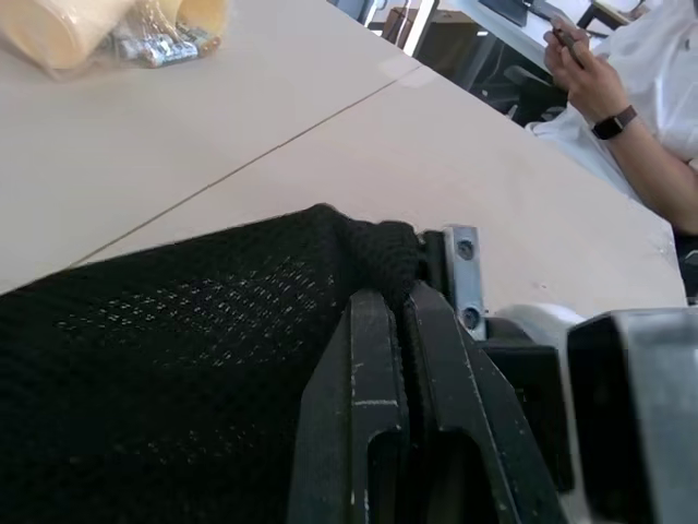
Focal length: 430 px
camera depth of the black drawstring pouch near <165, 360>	100 mm.
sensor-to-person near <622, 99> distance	724 mm.
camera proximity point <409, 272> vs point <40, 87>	Point <409, 272>.
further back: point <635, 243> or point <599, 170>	Point <599, 170>.
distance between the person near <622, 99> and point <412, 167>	563 mm.
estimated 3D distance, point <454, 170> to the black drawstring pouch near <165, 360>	361 mm.
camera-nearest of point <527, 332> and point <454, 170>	Point <527, 332>.
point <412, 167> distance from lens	387 mm.
